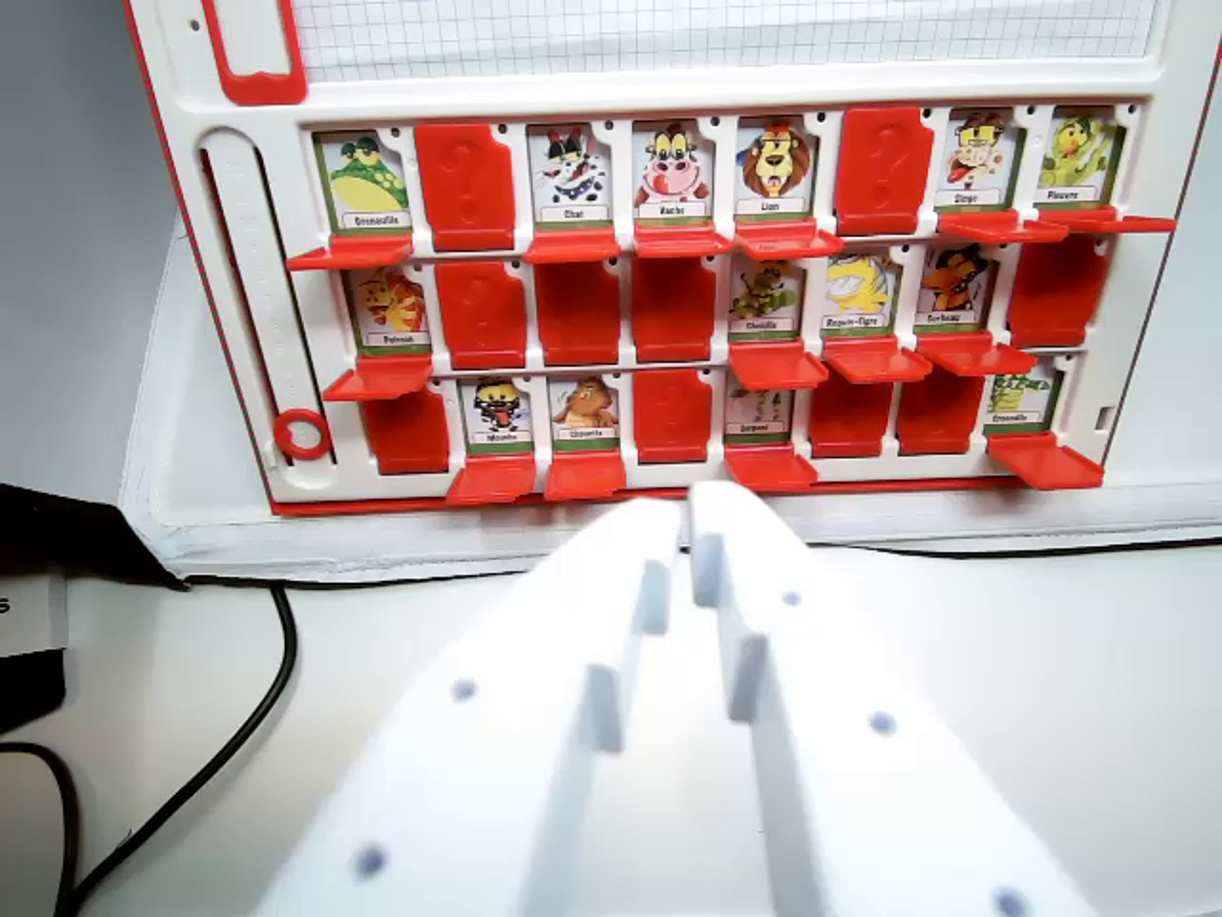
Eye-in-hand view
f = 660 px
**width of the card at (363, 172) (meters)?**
0.026

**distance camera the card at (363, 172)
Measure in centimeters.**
20.3

